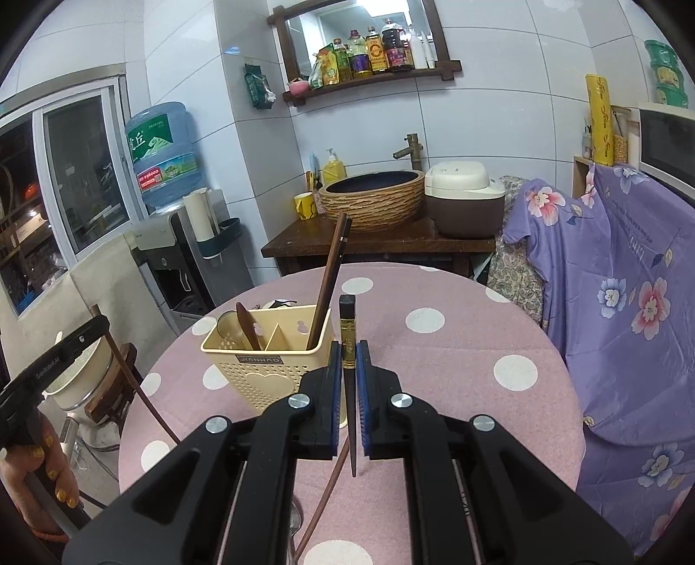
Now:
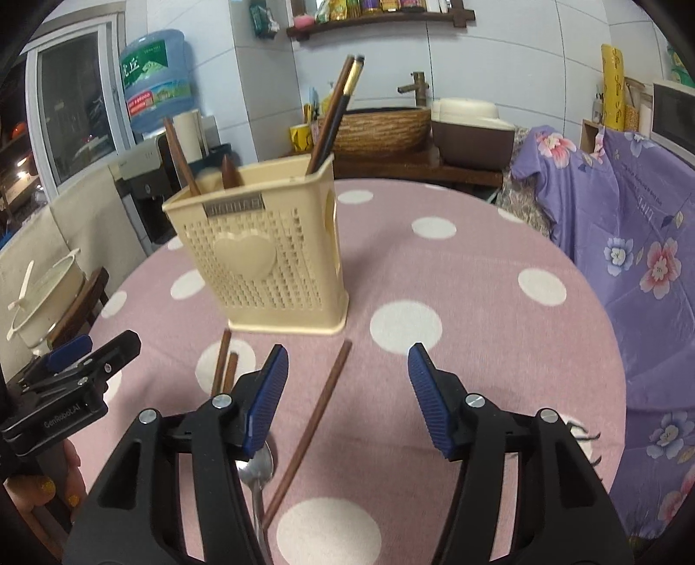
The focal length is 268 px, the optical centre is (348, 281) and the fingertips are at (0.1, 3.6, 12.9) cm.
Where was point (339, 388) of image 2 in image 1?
[345, 469]
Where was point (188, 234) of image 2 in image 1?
[224, 368]
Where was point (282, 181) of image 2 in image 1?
[295, 352]
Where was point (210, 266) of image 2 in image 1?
[243, 386]
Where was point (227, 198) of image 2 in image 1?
[255, 355]
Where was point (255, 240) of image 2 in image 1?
[277, 378]
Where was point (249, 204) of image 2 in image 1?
[271, 360]
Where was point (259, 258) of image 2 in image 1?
[281, 387]
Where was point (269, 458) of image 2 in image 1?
[297, 516]
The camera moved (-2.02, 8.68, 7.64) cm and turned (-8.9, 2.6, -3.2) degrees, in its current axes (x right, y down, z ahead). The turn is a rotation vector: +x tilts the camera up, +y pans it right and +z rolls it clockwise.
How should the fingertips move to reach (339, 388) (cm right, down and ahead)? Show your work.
In image 1: (345, 469)
Lens distortion: too large to triangulate
Depth by eye ≈ 21.1 cm
Right of the camera ≈ -0.7 cm
Down from the camera ≈ 9.0 cm
From the fingertips = (right, down, depth) − fingertips = (-0.7, 9.0, 21.1) − (0.1, 3.6, 12.9) = (-0.8, 5.4, 8.2) cm
Is that point where the fingertips would close? no
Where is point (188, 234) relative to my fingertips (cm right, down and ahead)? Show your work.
In image 1: (224, 368)
Lens distortion: too large to triangulate
Depth by eye ≈ 19.5 cm
Right of the camera ≈ -13.5 cm
Down from the camera ≈ -4.0 cm
From the fingertips = (right, down, depth) − fingertips = (-13.5, -4.0, 19.5) − (0.1, 3.6, 12.9) = (-13.6, -7.6, 6.6) cm
Is that point where the fingertips would close? no
